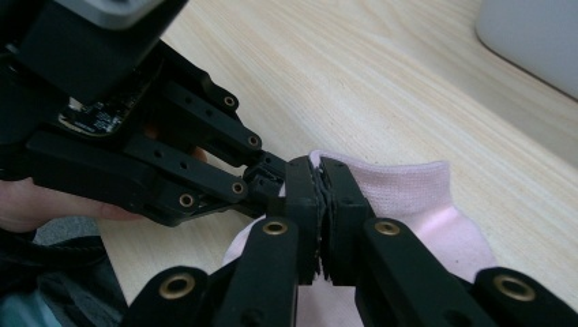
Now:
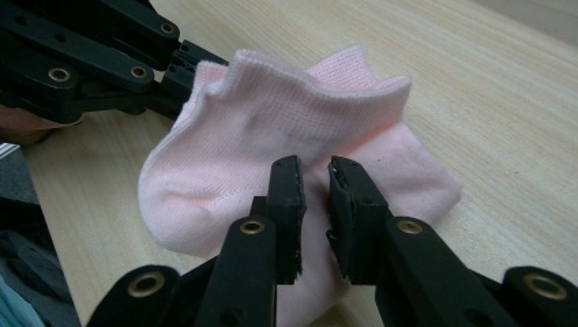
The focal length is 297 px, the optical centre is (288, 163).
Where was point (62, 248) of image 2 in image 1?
hidden
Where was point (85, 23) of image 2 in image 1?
[186, 132]
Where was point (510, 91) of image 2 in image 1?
[526, 205]
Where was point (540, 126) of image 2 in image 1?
[550, 240]
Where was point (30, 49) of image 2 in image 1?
[163, 176]
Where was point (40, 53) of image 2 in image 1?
[170, 179]
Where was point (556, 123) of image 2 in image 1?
[563, 240]
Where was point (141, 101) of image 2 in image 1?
[232, 205]
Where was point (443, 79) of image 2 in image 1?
[471, 186]
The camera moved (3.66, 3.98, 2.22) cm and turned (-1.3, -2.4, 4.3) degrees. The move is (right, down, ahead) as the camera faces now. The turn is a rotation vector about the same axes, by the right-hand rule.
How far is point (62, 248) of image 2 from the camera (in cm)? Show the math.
Match in image 1: hidden, so can't triangulate
Estimated depth ≈ 13.0 cm
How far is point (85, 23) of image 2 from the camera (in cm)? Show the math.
Match in image 1: (186, 132)
Lens distortion: small
With the camera's turn undone = (186, 132) rotated by (1.3, 2.4, -4.3) degrees = (197, 133)
Shift in x = 197 - 85 = 112 px
Pixels from centre = 197 - 288 = -91 px
Depth = (focal length * move right - pixels from centre * move ahead) / shift = (297 * 3.66 - (-91) * 2.22) / 112 = (1087.02 - (-202.02)) / 112 = 1289.04 / 112 = 11.5 cm
